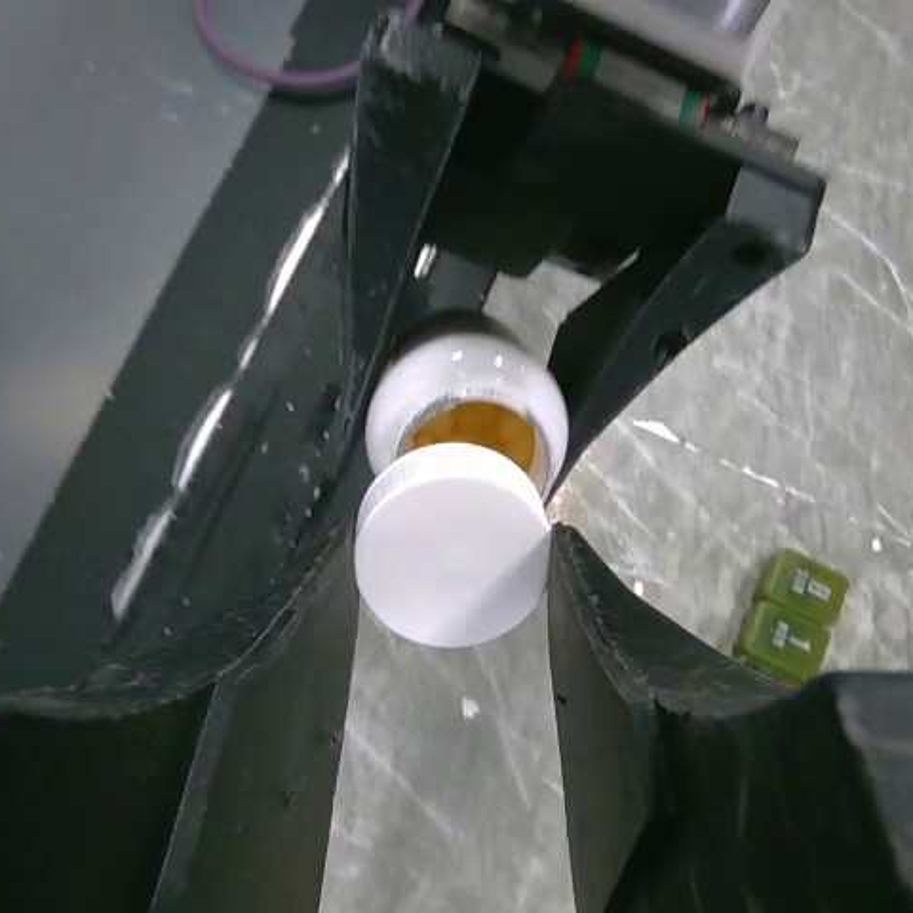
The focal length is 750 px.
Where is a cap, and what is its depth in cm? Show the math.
Location: (451, 524)
Opposite edges: (446, 647), (458, 444)
Size in the image = √((458 - 446)² + (647 - 444)²) = 203 px
Actual size ≈ 4.1 cm
Depth = focal length · actual size / size in the image = 750 · 4.1 / 203 = 15.1 cm
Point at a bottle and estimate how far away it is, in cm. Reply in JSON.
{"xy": [468, 417], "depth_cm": 16.5}
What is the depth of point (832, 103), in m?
0.47
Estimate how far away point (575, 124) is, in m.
0.15
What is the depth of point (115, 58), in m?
0.41
